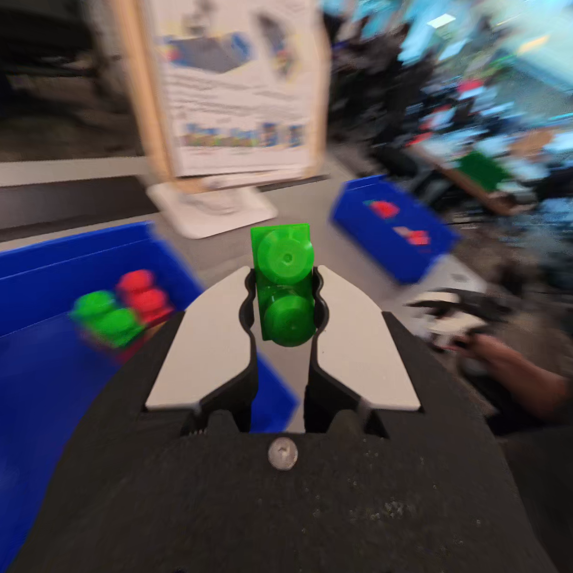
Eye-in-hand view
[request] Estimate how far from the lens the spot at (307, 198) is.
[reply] The camera is 0.69 meters from the spot at (307, 198).
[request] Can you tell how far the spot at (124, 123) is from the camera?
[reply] I'd estimate 1.83 meters.
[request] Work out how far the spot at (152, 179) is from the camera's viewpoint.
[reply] Close to 0.50 meters.
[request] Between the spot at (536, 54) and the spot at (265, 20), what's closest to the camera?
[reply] Going with the spot at (265, 20).
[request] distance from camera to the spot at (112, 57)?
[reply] It's 1.64 meters away.
